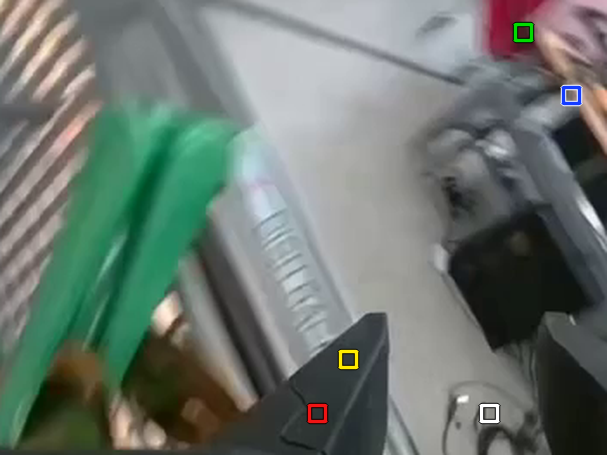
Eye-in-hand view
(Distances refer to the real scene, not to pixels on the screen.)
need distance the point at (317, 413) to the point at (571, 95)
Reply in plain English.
Estimated: 2.47 m.
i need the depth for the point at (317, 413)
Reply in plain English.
Close to 0.07 m.
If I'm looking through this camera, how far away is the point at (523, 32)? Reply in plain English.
About 3.36 m.
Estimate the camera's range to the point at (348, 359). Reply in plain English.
Close to 0.08 m.
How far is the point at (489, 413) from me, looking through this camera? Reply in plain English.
It's roughly 2.03 m from the lens.
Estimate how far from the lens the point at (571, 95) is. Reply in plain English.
About 2.19 m.
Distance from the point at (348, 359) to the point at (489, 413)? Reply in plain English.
Around 2.19 m.
